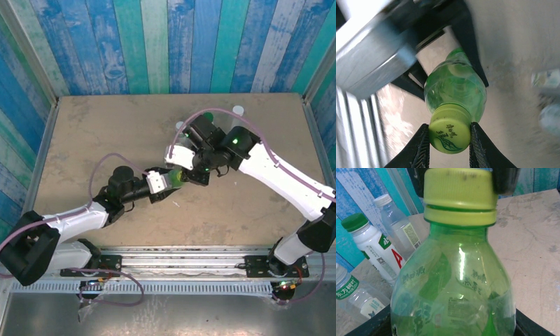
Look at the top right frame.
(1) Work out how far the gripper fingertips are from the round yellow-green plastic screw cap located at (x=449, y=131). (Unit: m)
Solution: 0.018 m
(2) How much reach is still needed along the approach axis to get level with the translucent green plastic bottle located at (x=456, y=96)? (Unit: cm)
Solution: 2.2 cm
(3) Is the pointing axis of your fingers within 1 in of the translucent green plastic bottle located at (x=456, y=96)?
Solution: yes
